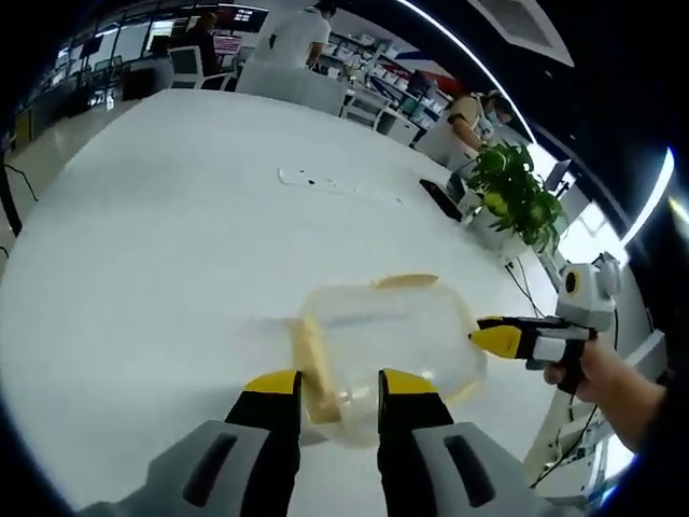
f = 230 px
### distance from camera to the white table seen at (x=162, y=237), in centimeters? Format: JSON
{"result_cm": 18.5}

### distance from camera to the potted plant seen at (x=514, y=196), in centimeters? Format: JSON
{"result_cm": 47.8}

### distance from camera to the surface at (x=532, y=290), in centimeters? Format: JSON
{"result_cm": 65.3}

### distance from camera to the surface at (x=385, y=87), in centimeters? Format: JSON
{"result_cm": 360.3}

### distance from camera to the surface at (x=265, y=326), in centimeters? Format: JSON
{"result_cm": 18.8}

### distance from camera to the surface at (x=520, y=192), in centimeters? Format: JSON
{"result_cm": 46.3}

